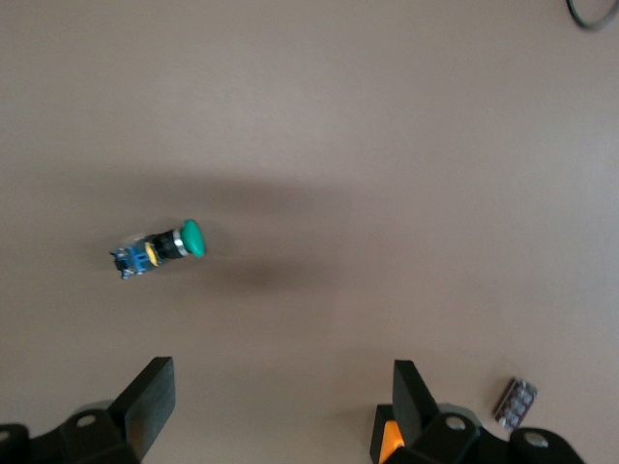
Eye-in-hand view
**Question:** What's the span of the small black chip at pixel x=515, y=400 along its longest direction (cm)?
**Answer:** about 6.8 centimeters

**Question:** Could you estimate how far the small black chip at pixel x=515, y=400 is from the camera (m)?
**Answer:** about 0.476 meters

